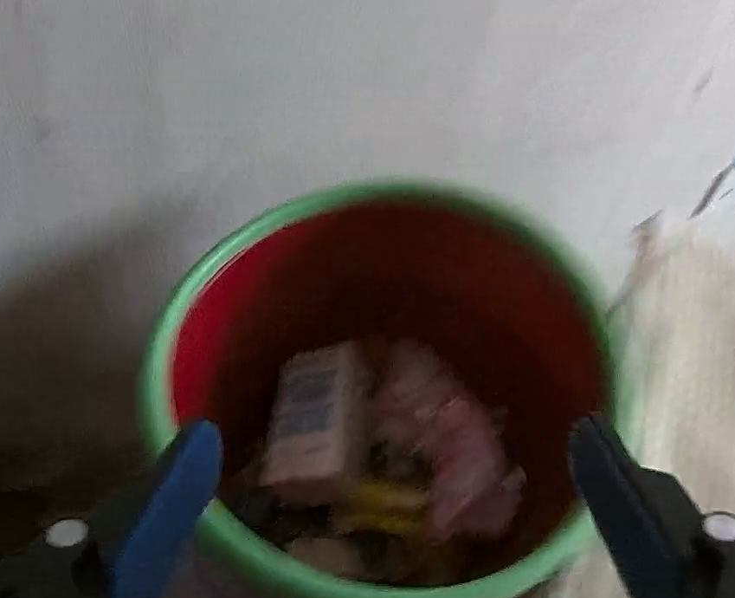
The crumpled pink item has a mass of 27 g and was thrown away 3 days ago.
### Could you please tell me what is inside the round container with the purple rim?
The rim is green, not purple; it holds rubbish.

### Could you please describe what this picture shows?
A blurry view between two gripper fingers looks down into a round bin with a green rim and red inside, holding a small box, a crumpled pink item and other rubbish.

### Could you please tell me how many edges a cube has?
12 edges

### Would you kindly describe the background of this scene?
The background is a plain, pale grey-white surface that looks like a wall.

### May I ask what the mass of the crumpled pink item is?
27 g

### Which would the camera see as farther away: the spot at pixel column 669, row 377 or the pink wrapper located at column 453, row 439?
The pink wrapper located at column 453, row 439

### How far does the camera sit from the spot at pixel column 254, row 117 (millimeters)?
314 mm

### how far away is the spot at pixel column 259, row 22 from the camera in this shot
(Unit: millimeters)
266 mm

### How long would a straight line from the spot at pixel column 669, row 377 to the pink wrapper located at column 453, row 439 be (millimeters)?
150 mm

